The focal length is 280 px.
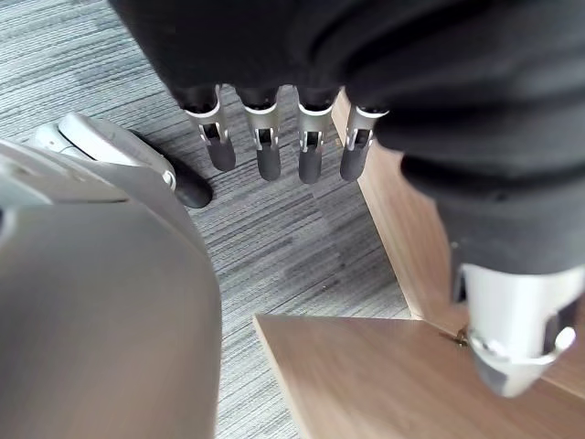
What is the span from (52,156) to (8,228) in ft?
0.297

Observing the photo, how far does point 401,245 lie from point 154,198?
1.754ft

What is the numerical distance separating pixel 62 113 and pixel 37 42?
0.124 metres

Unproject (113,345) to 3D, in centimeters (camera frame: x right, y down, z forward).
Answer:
(-6.3, 4.0, 9.3)

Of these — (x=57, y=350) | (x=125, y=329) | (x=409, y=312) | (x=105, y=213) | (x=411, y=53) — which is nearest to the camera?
(x=411, y=53)

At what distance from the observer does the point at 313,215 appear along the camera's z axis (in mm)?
635

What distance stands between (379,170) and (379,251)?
8.50 inches

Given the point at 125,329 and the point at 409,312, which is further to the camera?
the point at 409,312

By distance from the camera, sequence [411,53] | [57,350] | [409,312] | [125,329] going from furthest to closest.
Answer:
[409,312] > [125,329] > [57,350] > [411,53]

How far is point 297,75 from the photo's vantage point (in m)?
0.062

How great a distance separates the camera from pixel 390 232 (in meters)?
0.633

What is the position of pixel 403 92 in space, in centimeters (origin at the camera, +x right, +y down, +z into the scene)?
(1.7, -2.3, 4.7)

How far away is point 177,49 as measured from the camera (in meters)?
0.062

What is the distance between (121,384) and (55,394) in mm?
19

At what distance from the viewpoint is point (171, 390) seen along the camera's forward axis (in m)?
0.105

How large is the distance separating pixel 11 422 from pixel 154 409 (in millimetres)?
41

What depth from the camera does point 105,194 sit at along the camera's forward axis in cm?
14.8

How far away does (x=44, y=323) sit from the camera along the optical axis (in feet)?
0.264

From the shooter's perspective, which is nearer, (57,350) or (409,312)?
(57,350)

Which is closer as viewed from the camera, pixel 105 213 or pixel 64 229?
pixel 64 229

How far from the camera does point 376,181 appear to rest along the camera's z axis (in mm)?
601

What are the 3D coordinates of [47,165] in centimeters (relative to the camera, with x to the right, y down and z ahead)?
(-13.0, -3.1, 14.1)

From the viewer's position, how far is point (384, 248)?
2.284 feet
